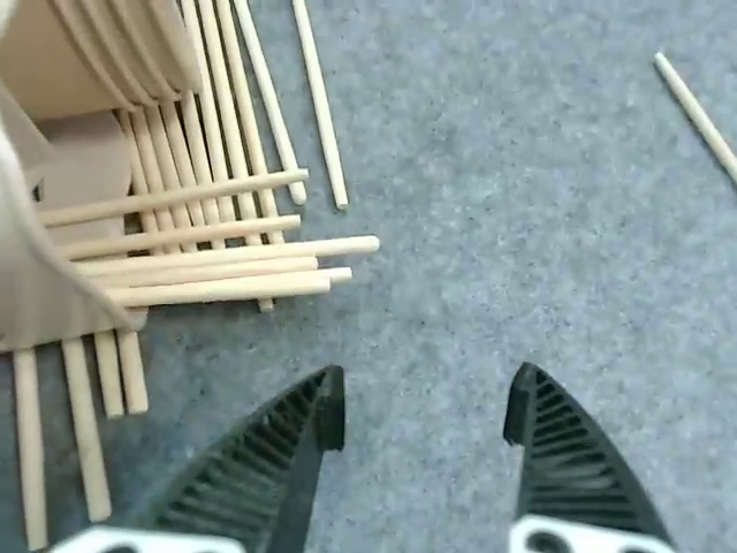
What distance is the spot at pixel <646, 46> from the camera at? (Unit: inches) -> 10.2 inches
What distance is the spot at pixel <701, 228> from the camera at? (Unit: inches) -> 8.6 inches
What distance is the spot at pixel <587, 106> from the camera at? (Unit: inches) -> 9.4 inches
